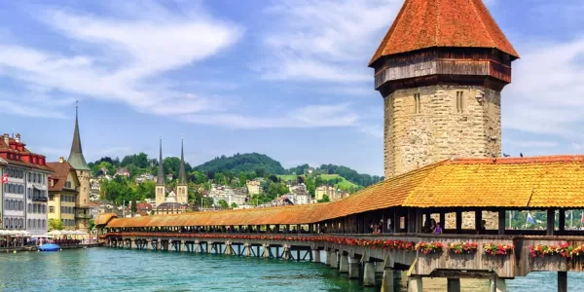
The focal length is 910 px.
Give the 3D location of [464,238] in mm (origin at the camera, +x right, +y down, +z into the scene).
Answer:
(5026, 2704, 26344)

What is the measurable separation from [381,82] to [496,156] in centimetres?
788

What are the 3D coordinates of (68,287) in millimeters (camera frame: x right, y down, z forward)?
(-11516, 7301, 46688)

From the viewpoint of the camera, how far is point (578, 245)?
82.8 feet

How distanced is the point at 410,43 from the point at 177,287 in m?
18.4

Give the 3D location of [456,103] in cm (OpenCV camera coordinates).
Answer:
(889, -229, 4906)

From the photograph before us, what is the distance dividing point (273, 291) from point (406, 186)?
13.7 meters

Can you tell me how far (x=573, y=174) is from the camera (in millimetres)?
26281

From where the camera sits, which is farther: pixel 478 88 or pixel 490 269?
pixel 478 88

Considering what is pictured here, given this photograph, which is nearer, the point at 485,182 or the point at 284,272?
the point at 485,182

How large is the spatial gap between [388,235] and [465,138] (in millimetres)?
18544

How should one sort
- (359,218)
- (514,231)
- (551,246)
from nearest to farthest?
(551,246), (514,231), (359,218)

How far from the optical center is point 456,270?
26766 millimetres

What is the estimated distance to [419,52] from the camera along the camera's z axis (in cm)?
4972

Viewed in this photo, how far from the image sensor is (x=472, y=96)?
161ft

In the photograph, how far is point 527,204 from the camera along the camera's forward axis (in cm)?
2523

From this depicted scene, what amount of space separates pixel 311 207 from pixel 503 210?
46414mm

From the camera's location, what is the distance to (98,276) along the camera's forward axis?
54.8m

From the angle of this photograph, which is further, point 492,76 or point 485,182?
point 492,76

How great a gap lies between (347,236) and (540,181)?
19.7 m

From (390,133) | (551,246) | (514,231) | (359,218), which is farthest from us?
(390,133)

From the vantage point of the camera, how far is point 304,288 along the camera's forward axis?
42.7 m

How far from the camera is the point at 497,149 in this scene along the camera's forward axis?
50438 millimetres
